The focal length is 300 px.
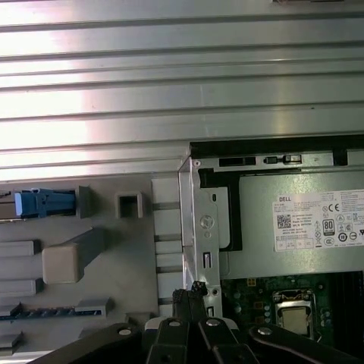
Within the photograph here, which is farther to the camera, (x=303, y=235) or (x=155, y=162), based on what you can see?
(x=155, y=162)

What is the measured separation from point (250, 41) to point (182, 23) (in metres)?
0.09

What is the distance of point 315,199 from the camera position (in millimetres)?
228

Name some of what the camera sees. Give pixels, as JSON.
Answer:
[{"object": "point", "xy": [194, 290]}]

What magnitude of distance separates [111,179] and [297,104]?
0.26 meters

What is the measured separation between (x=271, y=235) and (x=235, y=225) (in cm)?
3.3

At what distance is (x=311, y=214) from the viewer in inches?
8.97

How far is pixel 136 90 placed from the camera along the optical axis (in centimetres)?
38.3

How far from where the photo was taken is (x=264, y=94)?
0.39m

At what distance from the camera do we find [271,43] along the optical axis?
1.301 feet

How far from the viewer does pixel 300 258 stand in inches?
8.92

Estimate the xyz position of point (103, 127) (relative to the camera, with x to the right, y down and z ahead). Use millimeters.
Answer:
(-100, -69, 378)

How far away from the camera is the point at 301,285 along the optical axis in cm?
36.7

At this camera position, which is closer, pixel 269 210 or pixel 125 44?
pixel 269 210

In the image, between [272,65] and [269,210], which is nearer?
[269,210]

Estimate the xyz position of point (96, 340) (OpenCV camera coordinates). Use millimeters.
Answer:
(-29, 53, 97)

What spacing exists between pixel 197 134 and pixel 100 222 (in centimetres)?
16.5

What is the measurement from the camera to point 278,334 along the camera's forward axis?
107 mm
